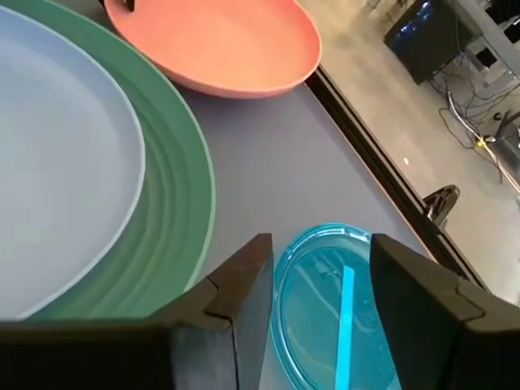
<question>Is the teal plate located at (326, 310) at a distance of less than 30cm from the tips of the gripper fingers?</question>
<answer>yes</answer>
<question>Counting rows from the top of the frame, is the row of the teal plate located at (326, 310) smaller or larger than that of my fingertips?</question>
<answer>larger</answer>
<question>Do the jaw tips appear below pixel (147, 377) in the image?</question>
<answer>no</answer>
